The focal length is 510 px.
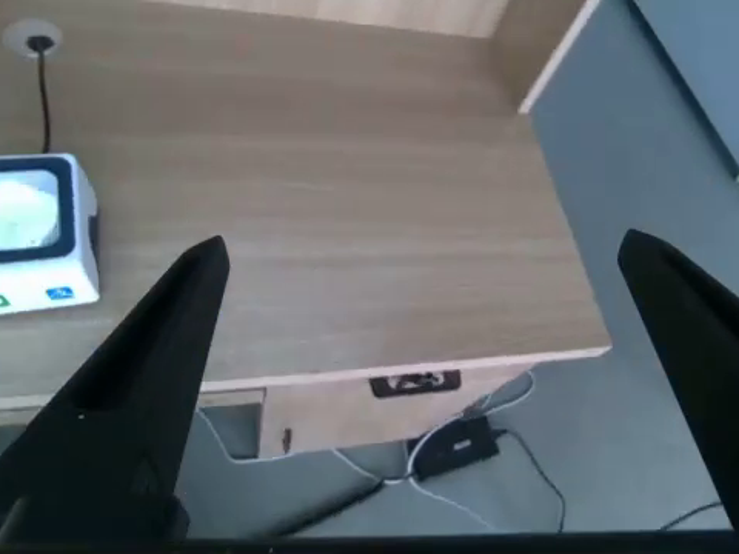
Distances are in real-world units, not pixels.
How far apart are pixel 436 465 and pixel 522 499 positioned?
0.225m

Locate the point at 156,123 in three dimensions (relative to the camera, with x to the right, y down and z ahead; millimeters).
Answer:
(-223, -161, 531)

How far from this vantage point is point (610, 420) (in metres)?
1.295

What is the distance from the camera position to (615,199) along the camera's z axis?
1.566m

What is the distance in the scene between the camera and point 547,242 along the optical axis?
0.586 meters

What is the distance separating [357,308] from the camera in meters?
0.497

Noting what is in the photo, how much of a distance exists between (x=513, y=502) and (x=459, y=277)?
0.855 meters

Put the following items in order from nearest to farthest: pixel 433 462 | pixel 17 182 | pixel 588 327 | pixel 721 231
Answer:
pixel 17 182
pixel 588 327
pixel 433 462
pixel 721 231

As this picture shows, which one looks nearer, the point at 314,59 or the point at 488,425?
the point at 314,59

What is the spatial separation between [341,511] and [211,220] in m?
0.813

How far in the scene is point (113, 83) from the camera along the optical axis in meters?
0.539

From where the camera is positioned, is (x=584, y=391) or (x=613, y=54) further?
(x=613, y=54)

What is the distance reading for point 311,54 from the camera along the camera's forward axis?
24.48 inches

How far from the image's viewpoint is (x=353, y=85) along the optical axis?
2.037 ft

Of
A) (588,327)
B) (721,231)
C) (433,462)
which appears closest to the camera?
(588,327)

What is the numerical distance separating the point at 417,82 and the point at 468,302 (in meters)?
0.307

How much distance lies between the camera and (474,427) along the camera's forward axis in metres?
1.209

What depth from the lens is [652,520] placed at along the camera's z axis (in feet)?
4.003

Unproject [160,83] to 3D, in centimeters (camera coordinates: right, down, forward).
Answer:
(-22.8, -21.2, 55.4)

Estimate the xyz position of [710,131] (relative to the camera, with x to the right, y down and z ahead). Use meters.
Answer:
(1.265, -0.540, 1.815)

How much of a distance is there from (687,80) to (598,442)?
4.733ft

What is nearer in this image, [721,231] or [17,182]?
[17,182]

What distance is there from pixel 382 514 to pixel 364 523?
0.045m
